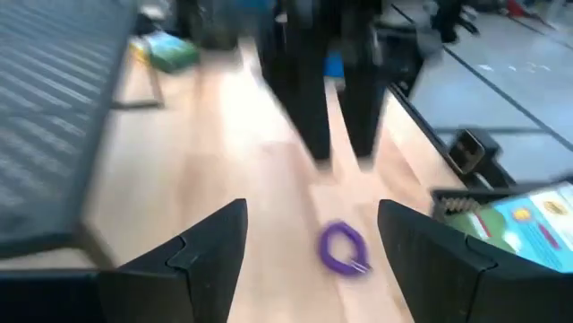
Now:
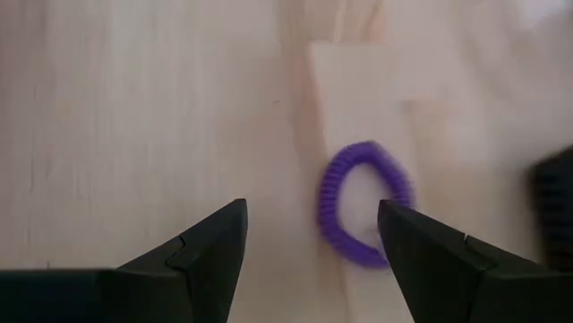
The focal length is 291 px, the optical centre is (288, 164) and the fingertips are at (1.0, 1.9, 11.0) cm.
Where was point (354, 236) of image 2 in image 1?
[340, 261]
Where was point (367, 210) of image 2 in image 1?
[344, 251]
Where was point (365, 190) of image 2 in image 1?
[342, 243]
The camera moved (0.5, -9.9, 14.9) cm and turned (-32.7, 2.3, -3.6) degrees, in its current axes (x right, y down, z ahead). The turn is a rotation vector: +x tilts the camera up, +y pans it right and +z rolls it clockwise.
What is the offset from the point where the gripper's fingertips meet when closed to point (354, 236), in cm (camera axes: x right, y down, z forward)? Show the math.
Match in image 1: (340, 261)
Lens distortion: small
Corrected for the turn = (340, 261) rotated by (32.7, -2.3, 3.6) degrees = (326, 93)
Parallax in y = 93 − 236 = -143 px
Pixels from centre = 93 − 164 = -71 px
Depth = (focal length × move down − pixels from centre × move ahead) ÷ parallax = (291 × (-9.9) − (-71) × 14.9) ÷ (-143) = (-2880.9 − (-1057.9)) ÷ (-143) = -1823 ÷ (-143) = 12.7 cm
Right of the camera = (x − centre x) × depth ÷ focal length = (354 − 288) × 12.7 ÷ 291 = 2.9 cm
Down from the camera = (y − centre y) × depth ÷ focal length = (236 − 164) × 12.7 ÷ 291 = 3.1 cm
Offset = (right, down, depth) − fingertips = (2.9, 3.1, 12.7) − (1.0, 1.9, 11.0) = (1.9, 1.2, 1.7) cm
Would closing now pinch that exact spot? maybe
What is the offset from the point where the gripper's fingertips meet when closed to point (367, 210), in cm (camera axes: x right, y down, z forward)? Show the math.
Match in image 1: (344, 251)
Lens distortion: small
Corrected for the turn = (344, 251) rotated by (32.7, -2.3, 3.6) degrees = (331, 83)
Parallax in y = 83 − 210 = -127 px
Pixels from centre = 83 − 164 = -81 px
Depth = (focal length × move down − pixels from centre × move ahead) ÷ parallax = (291 × (-9.9) − (-81) × 14.9) ÷ (-127) = (-2880.9 − (-1206.9)) ÷ (-127) = -1674 ÷ (-127) = 13.2 cm
Right of the camera = (x − centre x) × depth ÷ focal length = (367 − 288) × 13.2 ÷ 291 = 3.6 cm
Down from the camera = (y − centre y) × depth ÷ focal length = (210 − 164) × 13.2 ÷ 291 = 2.1 cm
Offset = (right, down, depth) − fingertips = (3.6, 2.1, 13.2) − (1.0, 1.9, 11.0) = (2.6, 0.2, 2.2) cm
Would closing now pinch that exact spot? no
